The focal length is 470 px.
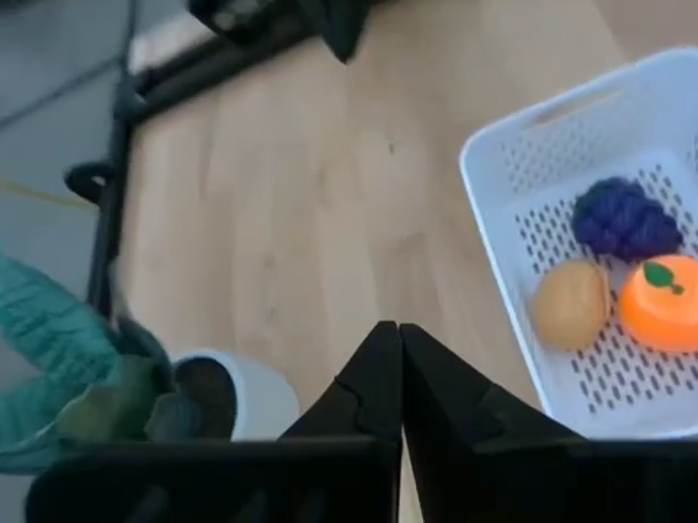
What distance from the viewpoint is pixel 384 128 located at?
433mm

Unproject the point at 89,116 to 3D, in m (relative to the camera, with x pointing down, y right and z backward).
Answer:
(-0.708, -1.270, -2.328)

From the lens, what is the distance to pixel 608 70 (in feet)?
1.17

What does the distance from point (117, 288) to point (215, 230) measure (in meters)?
0.14

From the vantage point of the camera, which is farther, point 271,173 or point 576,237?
point 271,173

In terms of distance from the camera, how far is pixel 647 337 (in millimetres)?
260

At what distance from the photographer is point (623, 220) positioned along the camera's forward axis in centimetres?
27.2

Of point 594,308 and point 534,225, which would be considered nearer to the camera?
point 594,308

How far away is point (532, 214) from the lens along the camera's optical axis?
0.34m

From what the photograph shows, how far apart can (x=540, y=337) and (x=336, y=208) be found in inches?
8.08

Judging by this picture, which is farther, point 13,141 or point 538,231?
point 13,141

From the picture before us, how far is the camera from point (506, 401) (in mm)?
68

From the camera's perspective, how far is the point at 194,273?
472mm

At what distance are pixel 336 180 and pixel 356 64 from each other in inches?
5.27

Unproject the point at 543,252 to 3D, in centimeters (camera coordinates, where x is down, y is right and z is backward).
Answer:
(-0.6, 13.6, -32.5)

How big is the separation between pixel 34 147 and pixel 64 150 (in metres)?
0.28

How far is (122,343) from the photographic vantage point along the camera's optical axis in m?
0.28

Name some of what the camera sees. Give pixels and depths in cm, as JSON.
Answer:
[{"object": "tan oval fruit", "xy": [570, 304], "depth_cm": 27.9}]
